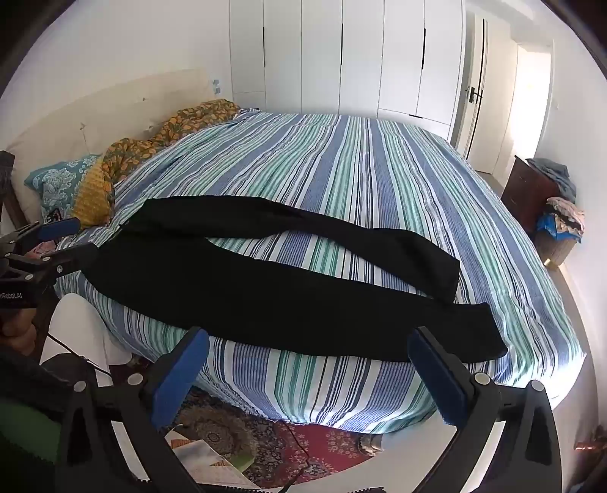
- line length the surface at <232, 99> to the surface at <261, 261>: 2.50 m
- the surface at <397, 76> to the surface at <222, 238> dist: 2.17 m
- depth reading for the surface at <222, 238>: 0.49 m
